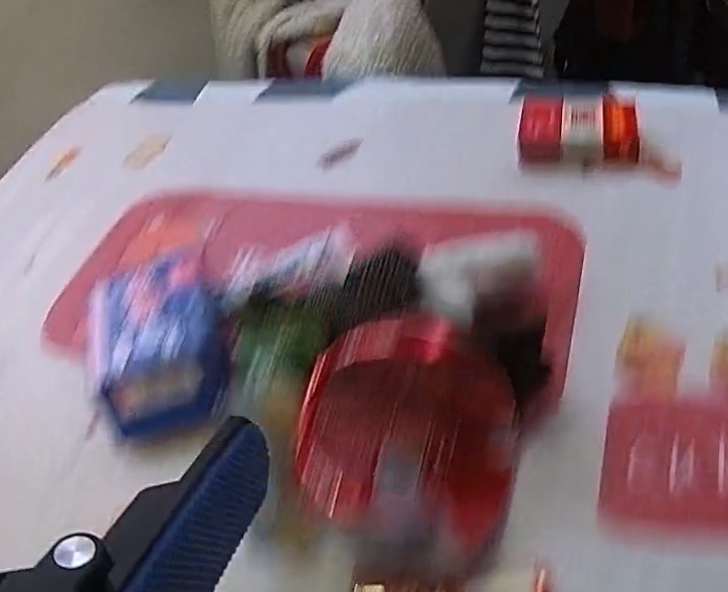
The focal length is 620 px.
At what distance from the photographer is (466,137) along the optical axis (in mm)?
474

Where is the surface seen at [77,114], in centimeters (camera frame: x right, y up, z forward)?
(-36.9, 21.1, 69.3)

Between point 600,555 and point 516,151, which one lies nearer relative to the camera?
point 600,555

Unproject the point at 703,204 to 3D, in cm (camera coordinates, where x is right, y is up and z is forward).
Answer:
(22.0, 5.9, 35.7)

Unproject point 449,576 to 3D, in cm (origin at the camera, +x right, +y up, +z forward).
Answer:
(3.0, -11.5, 23.5)

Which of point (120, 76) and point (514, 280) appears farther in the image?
point (120, 76)

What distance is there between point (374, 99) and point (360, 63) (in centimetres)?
17.6

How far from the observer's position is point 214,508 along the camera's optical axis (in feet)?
0.32

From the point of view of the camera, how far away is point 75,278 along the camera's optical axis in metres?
0.47

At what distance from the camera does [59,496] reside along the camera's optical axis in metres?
0.32

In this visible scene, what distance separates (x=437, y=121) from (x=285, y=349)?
0.27 meters

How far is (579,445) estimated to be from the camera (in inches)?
10.64

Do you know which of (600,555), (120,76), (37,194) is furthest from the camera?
(120,76)

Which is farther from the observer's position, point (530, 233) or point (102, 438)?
point (530, 233)

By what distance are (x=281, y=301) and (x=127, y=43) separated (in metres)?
0.98

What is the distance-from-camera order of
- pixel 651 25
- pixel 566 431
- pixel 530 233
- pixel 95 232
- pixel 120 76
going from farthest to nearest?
1. pixel 120 76
2. pixel 651 25
3. pixel 95 232
4. pixel 530 233
5. pixel 566 431

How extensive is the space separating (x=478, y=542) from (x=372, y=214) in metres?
0.26

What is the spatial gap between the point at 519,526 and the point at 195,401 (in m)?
0.18

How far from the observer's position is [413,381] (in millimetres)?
247

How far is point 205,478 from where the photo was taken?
99mm

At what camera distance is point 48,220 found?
53.9 cm

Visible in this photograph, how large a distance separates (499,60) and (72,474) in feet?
2.11

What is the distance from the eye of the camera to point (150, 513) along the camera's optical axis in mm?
89
